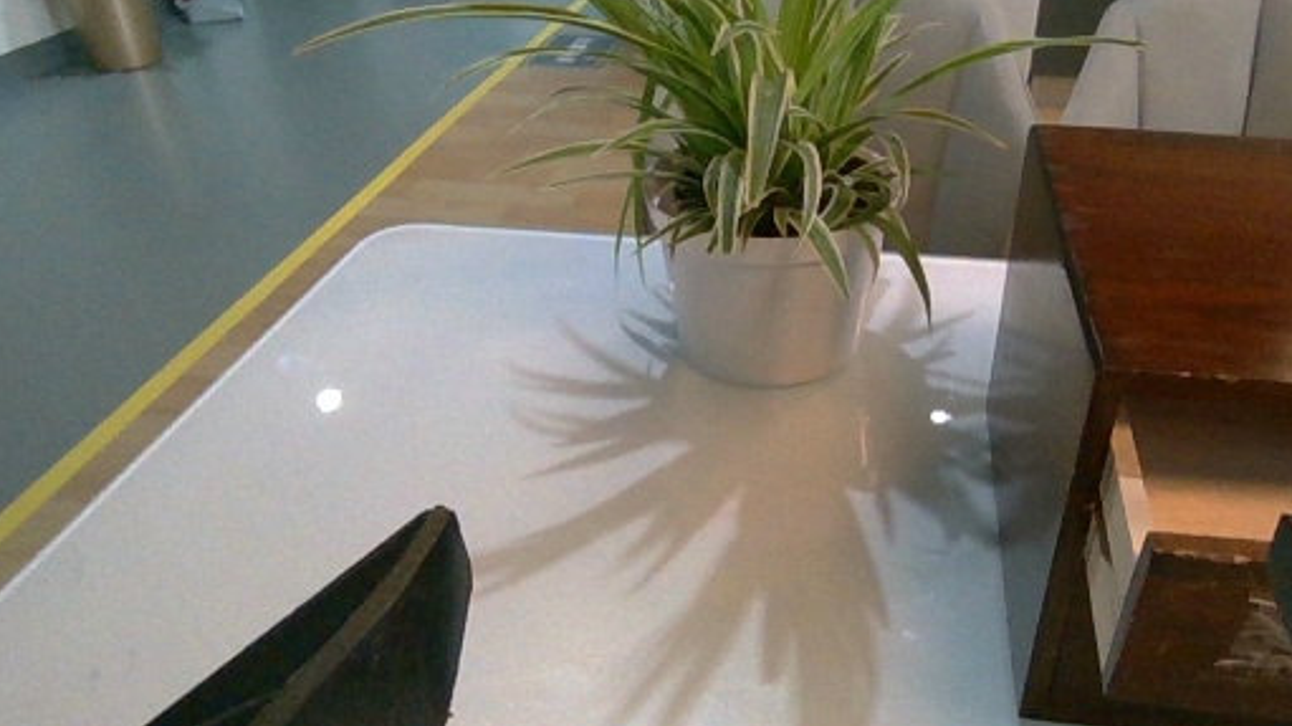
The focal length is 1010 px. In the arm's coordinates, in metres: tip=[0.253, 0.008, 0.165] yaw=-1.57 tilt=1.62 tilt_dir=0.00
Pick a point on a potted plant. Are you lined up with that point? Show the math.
Potted plant: pixel (769, 130)
Where the gripper would land if lowered straight down: below the picture
Offset right in the picture ≈ -0.003 m
Offset up in the picture ≈ 0.414 m
Picture right, in the arm's axes = (cos(yaw), sin(yaw)) = (cos(-1.57), sin(-1.57)) = (0.001, -1.000)
Picture up, in the arm's axes = (-sin(yaw), cos(yaw)) = (1.000, 0.001)
Move = offset right × picture right + offset up × picture up = -0.003 × (0.001, -1.000) + 0.414 × (1.000, 0.001) = (0.414, 0.003) m
Goal = tip + move = (0.253, 0.008) + (0.414, 0.003) = (0.667, 0.011) m
Length of the move = √(0.414² + 0.003²) = 0.414 m
Lined up (within 0.02 m)? 0.414 ≥ 0.02, so no
